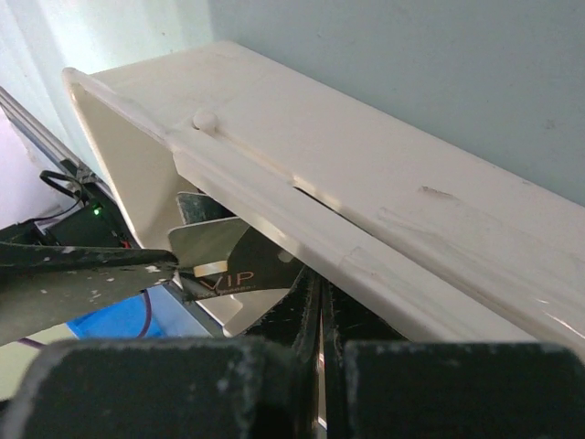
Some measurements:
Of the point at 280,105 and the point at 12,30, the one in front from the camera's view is the point at 280,105.
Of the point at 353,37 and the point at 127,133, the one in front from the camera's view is the point at 353,37.
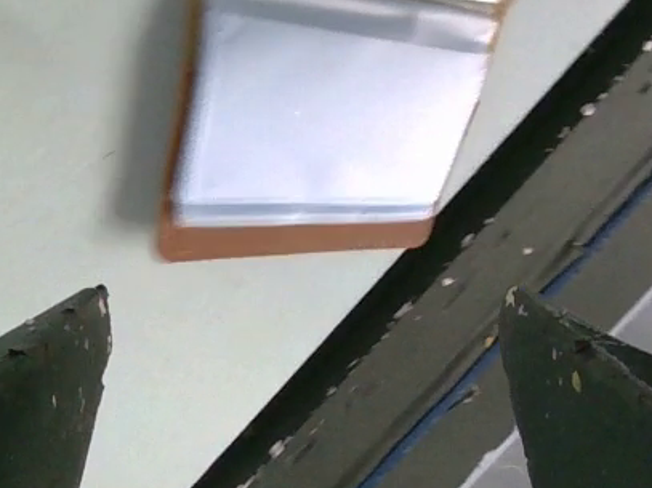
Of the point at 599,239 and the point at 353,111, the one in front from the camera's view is the point at 353,111.
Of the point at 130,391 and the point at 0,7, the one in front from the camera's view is the point at 0,7.
